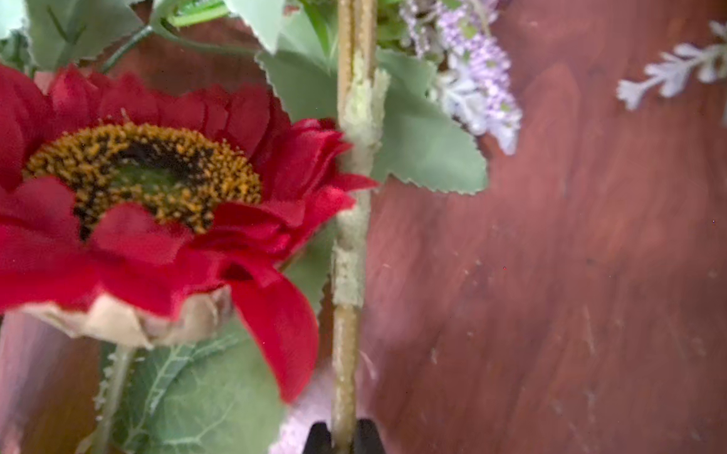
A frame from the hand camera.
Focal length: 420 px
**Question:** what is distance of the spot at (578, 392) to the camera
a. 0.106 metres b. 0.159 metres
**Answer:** a.

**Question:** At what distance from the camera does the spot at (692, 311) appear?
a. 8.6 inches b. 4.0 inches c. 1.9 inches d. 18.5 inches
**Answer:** b.

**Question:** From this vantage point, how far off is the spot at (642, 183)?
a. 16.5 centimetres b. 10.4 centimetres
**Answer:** b.

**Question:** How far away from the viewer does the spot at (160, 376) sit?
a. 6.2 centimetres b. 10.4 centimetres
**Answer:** b.

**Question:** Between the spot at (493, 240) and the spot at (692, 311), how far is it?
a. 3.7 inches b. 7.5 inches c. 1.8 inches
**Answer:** c.

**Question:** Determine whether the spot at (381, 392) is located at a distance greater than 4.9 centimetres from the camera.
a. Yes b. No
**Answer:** a.

